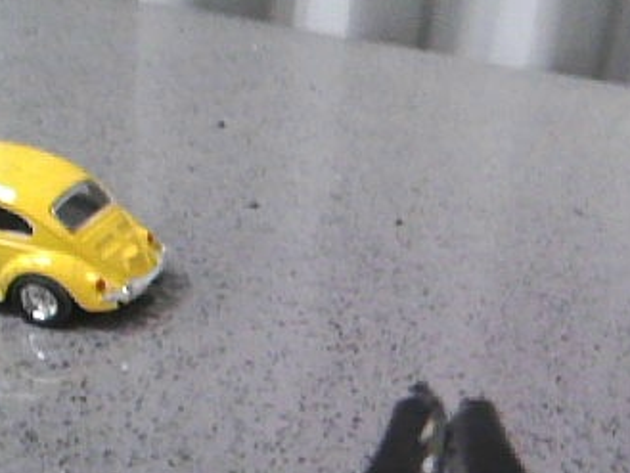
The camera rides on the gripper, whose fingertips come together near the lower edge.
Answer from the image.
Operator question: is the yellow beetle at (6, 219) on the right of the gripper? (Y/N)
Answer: N.
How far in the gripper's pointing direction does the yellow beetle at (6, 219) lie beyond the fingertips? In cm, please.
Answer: 16.3
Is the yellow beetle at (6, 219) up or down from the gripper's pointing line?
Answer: down
